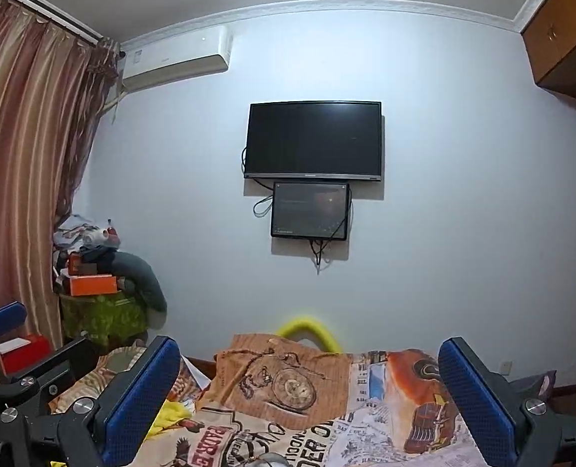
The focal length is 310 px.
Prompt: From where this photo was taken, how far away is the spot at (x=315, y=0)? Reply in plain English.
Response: 1645 mm from the camera.

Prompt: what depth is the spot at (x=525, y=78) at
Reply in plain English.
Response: Depth: 1343 mm.

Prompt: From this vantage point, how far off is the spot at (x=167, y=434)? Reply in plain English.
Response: Roughly 470 mm from the viewpoint.

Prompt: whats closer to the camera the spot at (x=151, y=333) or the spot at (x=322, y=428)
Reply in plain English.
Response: Pretty sure it's the spot at (x=322, y=428).

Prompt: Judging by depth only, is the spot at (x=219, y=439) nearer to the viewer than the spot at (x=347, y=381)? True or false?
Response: True

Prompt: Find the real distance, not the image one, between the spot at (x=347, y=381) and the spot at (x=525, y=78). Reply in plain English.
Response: Approximately 2038 mm.

